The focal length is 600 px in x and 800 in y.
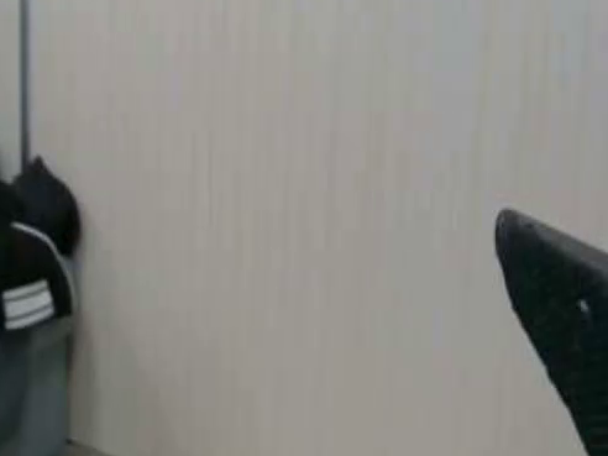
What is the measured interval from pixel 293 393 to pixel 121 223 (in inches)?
14.23

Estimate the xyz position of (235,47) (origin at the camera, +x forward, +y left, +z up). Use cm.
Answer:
(92.5, 10.7, 20.6)

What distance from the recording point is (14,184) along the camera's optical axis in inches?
40.11

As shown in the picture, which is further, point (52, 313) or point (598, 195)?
point (52, 313)

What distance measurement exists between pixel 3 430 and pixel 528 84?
820 mm

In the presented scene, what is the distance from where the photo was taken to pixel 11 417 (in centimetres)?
86.9

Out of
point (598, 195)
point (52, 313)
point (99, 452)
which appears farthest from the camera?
point (99, 452)

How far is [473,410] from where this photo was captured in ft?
2.889

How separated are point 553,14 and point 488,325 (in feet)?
1.009

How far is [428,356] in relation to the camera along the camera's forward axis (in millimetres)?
891

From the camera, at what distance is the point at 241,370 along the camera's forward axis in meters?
0.975

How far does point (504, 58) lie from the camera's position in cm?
83.0

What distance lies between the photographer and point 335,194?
905 millimetres

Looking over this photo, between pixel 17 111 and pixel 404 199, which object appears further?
pixel 17 111

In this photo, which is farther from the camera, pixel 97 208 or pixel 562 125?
pixel 97 208

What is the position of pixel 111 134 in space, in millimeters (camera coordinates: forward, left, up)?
(998, 329, 120)

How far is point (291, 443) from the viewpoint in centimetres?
96.3

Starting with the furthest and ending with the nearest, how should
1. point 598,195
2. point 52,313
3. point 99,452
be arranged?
point 99,452 > point 52,313 > point 598,195

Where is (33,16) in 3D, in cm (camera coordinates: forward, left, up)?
(102.1, 48.2, 28.4)

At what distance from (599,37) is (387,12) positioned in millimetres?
253

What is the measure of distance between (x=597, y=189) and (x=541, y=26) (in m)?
0.166

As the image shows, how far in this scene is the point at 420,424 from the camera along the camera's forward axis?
90.3 centimetres

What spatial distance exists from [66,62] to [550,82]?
29.42 inches
